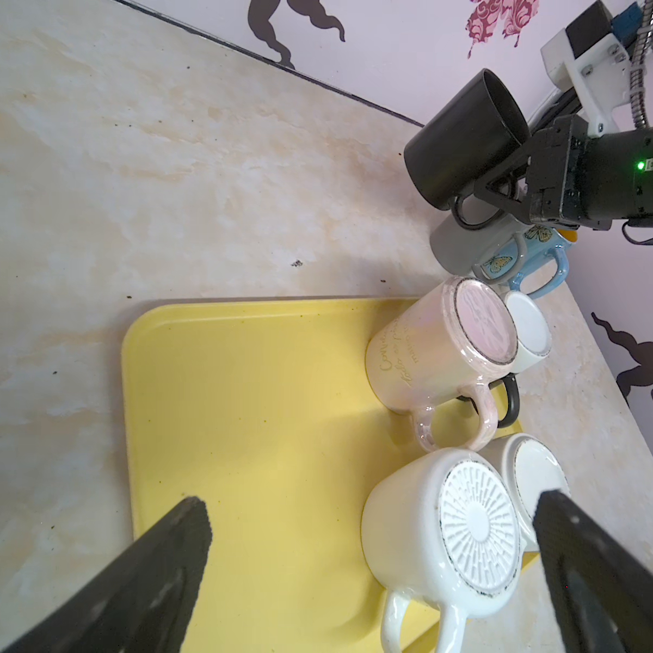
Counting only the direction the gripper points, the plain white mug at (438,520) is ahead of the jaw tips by 3 inches.
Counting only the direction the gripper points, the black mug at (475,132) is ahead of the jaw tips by 11 inches.
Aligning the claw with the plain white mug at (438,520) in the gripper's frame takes 2 inches right and 5 inches down.
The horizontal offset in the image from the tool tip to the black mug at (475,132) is 4 inches right.
